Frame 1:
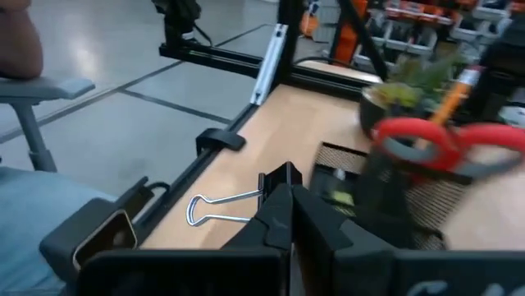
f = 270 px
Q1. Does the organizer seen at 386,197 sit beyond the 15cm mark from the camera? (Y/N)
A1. Y

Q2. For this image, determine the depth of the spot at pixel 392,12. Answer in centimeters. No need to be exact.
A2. Its depth is about 176cm.

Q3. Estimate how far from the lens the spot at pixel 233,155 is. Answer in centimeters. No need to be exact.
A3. Estimated at 33cm.

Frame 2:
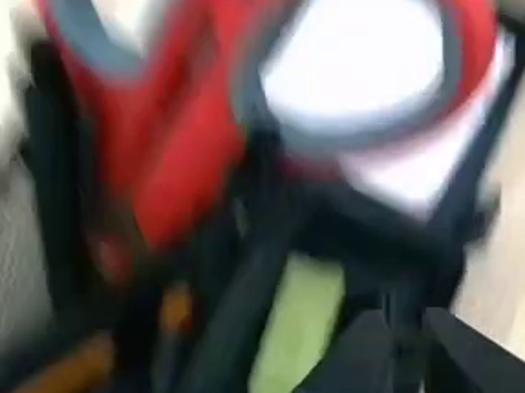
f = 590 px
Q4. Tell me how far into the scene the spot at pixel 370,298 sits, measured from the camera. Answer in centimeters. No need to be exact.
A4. Roughly 20cm.

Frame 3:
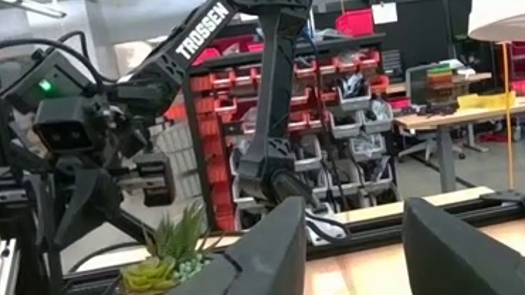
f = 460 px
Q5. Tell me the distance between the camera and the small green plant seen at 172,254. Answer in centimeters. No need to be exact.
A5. About 55cm from the camera.

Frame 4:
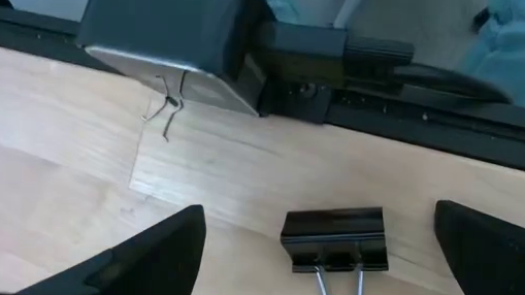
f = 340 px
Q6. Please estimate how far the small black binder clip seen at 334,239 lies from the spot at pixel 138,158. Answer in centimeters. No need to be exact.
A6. About 8cm apart.

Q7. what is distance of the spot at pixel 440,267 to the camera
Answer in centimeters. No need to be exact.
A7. Maybe 10cm.

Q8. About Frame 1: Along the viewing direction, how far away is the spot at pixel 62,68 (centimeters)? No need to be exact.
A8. I'd estimate 241cm.

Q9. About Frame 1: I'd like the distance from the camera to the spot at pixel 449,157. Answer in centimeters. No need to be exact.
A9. Around 15cm.

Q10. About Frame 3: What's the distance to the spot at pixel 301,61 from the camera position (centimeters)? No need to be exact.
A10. Somewhere near 223cm.

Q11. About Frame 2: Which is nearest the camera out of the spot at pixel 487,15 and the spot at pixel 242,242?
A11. It's the spot at pixel 487,15.

